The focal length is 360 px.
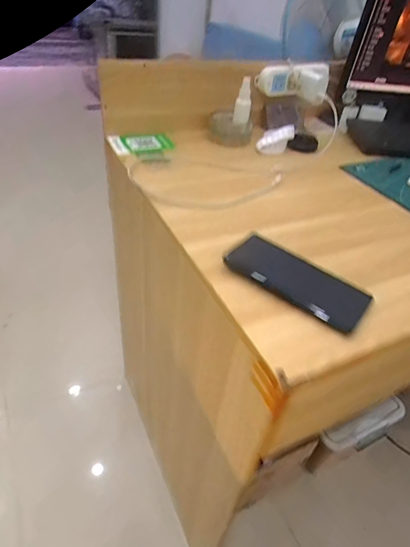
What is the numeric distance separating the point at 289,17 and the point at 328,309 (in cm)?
102.5

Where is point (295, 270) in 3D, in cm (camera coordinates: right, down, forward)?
(10.9, -0.4, 44.0)

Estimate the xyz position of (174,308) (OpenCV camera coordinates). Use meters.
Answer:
(-0.046, 0.053, 0.554)

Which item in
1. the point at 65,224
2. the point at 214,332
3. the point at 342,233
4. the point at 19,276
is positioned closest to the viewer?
the point at 214,332

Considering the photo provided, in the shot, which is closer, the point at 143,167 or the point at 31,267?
the point at 143,167

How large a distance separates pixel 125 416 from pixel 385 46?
1238 millimetres

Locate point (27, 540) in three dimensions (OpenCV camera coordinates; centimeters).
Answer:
(-42.6, 63.8, 87.3)

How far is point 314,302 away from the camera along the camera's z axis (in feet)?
1.389

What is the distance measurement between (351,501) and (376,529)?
0.086 metres

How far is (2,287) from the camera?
139.9cm

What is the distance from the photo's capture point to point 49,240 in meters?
1.581

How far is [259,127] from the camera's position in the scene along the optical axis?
0.824m

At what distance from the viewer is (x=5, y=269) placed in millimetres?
1473

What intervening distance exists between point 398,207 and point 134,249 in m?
0.481

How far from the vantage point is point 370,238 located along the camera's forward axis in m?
0.541

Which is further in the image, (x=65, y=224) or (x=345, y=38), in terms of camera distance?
(x=65, y=224)

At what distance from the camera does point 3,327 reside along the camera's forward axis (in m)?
1.293

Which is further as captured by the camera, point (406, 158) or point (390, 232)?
point (406, 158)

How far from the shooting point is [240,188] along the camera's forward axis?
0.605m

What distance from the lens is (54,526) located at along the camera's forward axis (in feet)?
3.069

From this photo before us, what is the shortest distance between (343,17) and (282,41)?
20.5cm

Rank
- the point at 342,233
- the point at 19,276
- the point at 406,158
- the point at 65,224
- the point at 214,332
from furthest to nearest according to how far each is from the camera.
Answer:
the point at 65,224, the point at 19,276, the point at 406,158, the point at 342,233, the point at 214,332

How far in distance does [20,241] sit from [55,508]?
106.7cm
